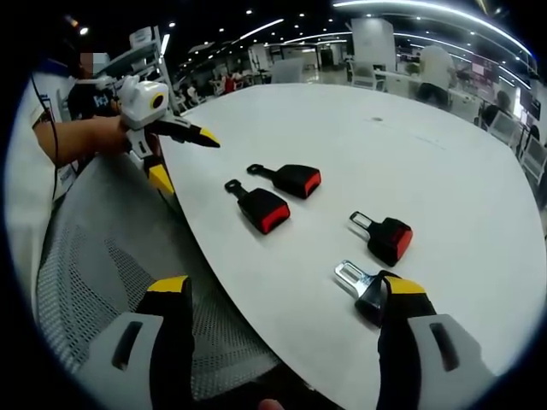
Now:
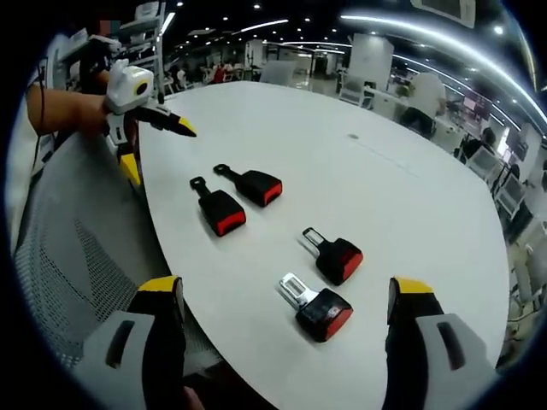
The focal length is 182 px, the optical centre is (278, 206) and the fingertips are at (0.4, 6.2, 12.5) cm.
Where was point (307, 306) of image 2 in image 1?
[365, 292]
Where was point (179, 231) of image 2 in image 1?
[221, 235]
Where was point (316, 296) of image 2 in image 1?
[373, 280]
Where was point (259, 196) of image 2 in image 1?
[299, 189]
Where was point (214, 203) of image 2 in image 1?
[254, 202]
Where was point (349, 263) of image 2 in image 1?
[401, 241]
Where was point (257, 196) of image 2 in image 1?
[297, 189]
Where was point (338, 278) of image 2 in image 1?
[392, 258]
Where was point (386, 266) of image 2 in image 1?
[435, 240]
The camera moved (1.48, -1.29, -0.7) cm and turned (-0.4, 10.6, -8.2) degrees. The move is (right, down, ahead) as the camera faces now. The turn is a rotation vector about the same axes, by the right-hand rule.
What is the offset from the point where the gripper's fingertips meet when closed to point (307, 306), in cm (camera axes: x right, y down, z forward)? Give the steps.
Same point in image 1: (365, 292)
Lens distortion: too large to triangulate
Depth by eye: about 17.3 cm
Right of the camera: about 3.1 cm
Down from the camera: about 10.9 cm
From the fingertips = (right, down, depth) - fingertips = (3.1, 10.9, 17.3) - (0.4, 6.2, 12.5) = (2.7, 4.7, 4.8) cm
If I closed now, would that point be between the fingertips? no
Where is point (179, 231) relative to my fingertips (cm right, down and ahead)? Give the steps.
Same point in image 1: (221, 235)
Lens distortion: too large to triangulate
Depth by eye: about 25.2 cm
Right of the camera: about -15.4 cm
Down from the camera: about 3.9 cm
From the fingertips = (right, down, depth) - fingertips = (-15.4, 3.9, 25.2) - (0.4, 6.2, 12.5) = (-15.8, -2.3, 12.7) cm
If I closed now, would that point be between the fingertips? no
